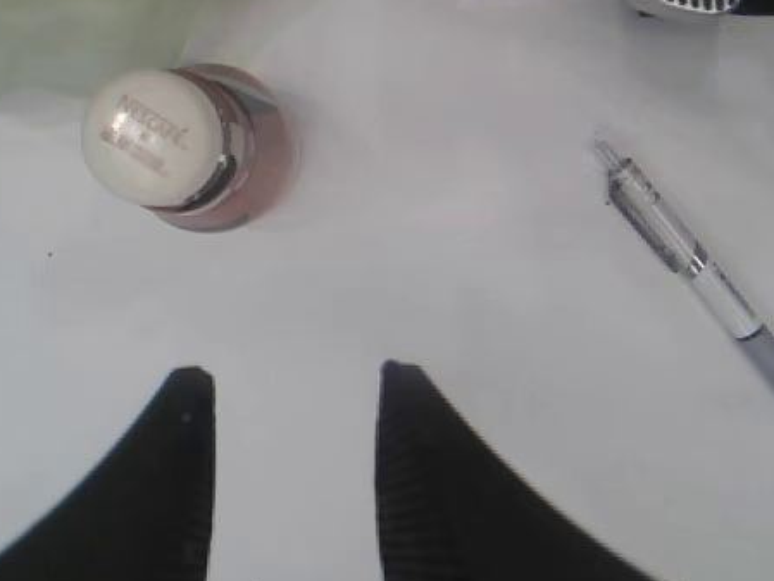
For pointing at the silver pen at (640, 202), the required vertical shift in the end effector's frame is down.
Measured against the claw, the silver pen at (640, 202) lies right.
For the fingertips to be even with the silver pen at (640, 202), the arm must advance 9in.
